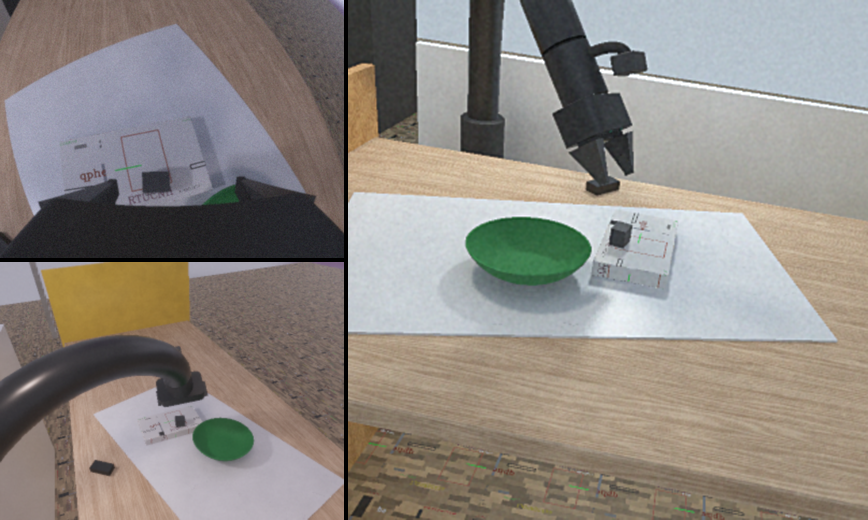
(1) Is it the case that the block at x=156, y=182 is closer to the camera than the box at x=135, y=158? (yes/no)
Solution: yes
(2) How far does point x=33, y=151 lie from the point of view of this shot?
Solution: 0.22 m
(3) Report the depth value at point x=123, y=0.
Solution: 0.36 m
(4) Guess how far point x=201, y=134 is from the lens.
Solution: 0.26 m
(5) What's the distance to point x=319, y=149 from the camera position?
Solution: 0.28 m
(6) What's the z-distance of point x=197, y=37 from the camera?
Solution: 0.34 m
